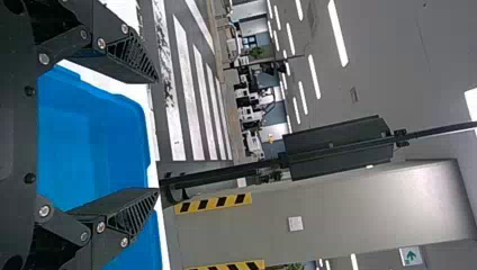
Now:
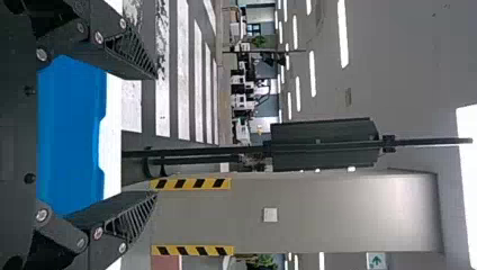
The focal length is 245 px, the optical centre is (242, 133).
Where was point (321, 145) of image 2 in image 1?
[335, 149]
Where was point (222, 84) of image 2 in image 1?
[227, 100]
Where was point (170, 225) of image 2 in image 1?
[199, 246]
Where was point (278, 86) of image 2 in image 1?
[282, 92]
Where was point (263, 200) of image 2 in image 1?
[286, 210]
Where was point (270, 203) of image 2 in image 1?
[292, 212]
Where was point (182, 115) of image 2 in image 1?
[195, 136]
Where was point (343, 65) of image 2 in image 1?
[343, 65]
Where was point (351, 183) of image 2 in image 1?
[371, 181]
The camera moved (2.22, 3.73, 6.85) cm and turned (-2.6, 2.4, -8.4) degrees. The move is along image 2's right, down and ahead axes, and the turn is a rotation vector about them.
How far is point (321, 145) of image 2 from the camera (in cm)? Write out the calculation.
Match in image 1: (335, 149)
Lens distortion: small
Without the rotation = (335, 149) rotated by (2.6, -2.4, 8.4) degrees = (321, 150)
Shift in y = 150 - 145 = 5 px, too small to triangulate
Depth ≈ 158.5 cm
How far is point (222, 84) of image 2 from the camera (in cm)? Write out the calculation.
Match in image 1: (227, 100)
Lens distortion: small
Without the rotation = (227, 100) rotated by (2.6, -2.4, 8.4) degrees = (222, 86)
Shift in y = 86 - 84 = 2 px, too small to triangulate
Depth ≈ 748.3 cm
